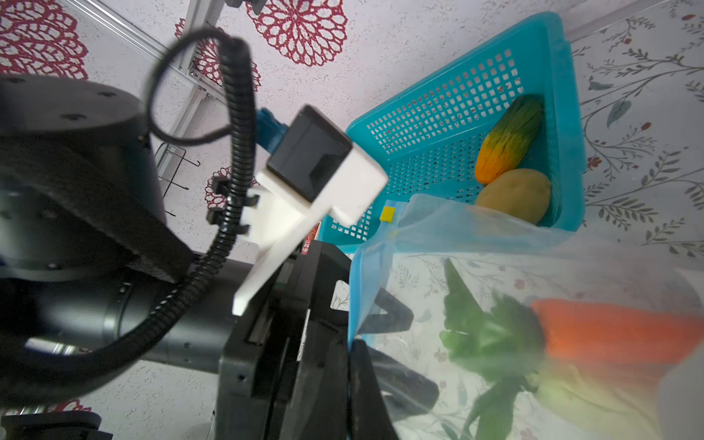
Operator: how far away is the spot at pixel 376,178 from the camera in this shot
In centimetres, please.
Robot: 10.0
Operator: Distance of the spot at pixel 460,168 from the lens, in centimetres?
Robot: 39.9
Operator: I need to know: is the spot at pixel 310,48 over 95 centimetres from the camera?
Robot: No
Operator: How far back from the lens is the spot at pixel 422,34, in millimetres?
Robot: 447
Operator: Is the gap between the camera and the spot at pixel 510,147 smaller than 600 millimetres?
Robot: Yes
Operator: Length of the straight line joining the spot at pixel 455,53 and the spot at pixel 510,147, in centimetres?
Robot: 25.3
